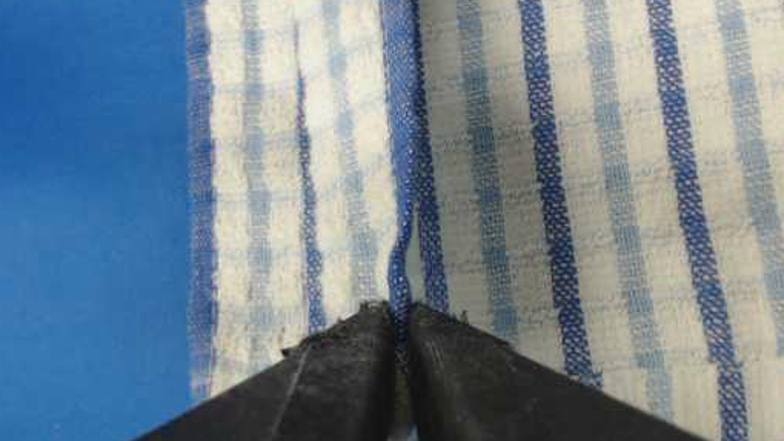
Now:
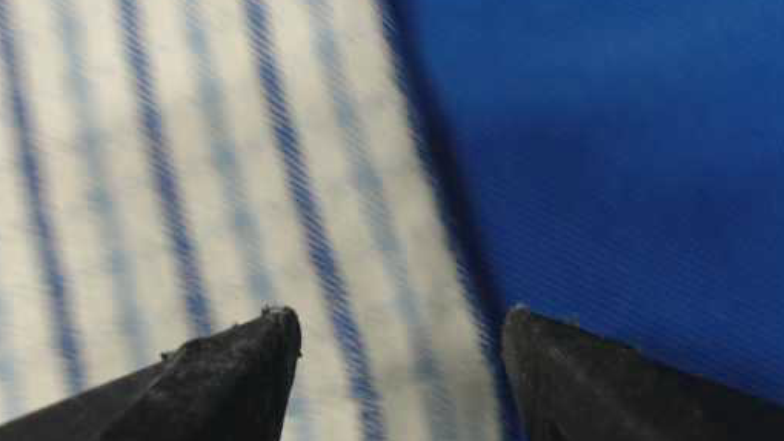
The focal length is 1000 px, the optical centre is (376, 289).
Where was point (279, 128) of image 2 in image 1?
[665, 96]
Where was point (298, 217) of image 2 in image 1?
[677, 183]
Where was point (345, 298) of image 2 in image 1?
[713, 267]
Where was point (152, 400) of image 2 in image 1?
on the gripper
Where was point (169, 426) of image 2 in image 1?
on the gripper
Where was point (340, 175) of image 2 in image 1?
[724, 149]
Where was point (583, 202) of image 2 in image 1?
out of view
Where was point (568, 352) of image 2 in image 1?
on the gripper
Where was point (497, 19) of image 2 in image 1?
out of view
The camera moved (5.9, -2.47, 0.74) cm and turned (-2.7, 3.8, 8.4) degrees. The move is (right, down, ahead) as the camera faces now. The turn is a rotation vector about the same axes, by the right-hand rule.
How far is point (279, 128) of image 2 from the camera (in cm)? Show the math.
Match in image 1: (665, 96)
Lens distortion: small
With the camera's turn undone = (665, 96) rotated by (2.7, -3.8, -8.4) degrees = (563, 15)
Shift in x = 563 - 279 = 284 px
Pixels from centre = 563 - 376 = 187 px
Depth = (focal length × move right - pixels from centre × move ahead) / shift = (1000 × 5.9 - 187 × 0.74) / 284 = (5900 - 138.38) / 284 = 5761.62 / 284 = 20.3 cm
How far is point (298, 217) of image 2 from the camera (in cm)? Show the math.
Match in image 1: (677, 183)
Lens distortion: small
With the camera's turn undone = (677, 183) rotated by (2.7, -3.8, -8.4) degrees = (586, 100)
Shift in x = 586 - 298 = 288 px
Pixels from centre = 586 - 376 = 210 px
Depth = (focal length × move right - pixels from centre × move ahead) / shift = (1000 × 5.9 - 210 × 0.74) / 288 = (5900 - 155.4) / 288 = 5744.6 / 288 = 19.9 cm
